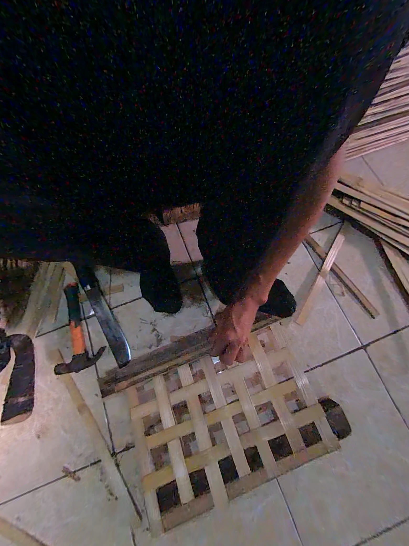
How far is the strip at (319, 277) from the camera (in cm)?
51.1
